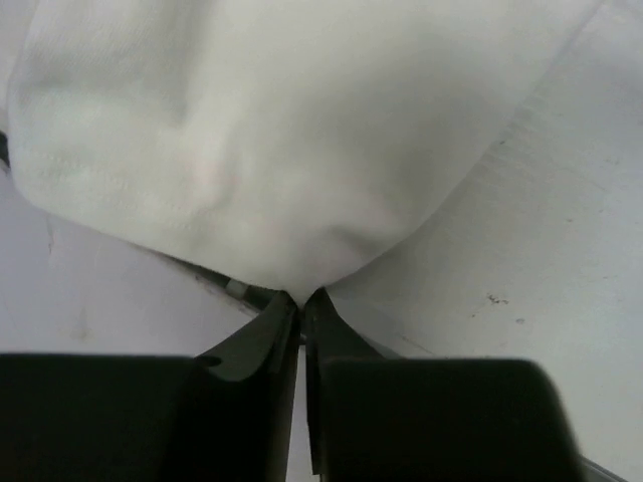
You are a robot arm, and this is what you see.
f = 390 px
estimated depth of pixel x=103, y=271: 0.172 m
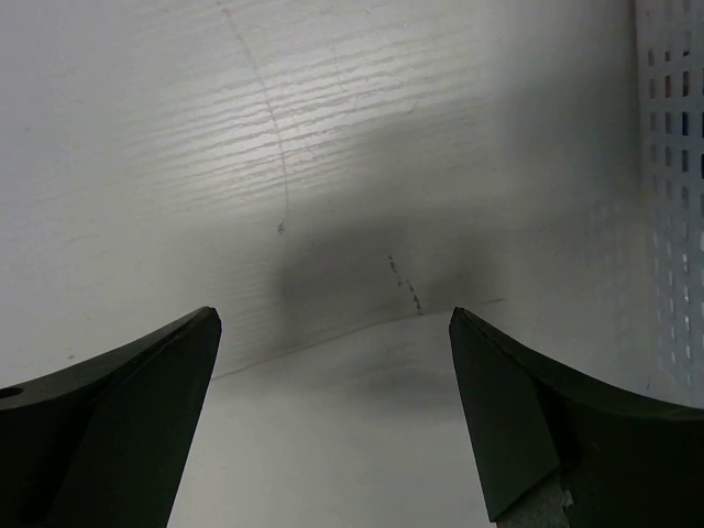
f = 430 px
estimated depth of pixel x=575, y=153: 0.169 m
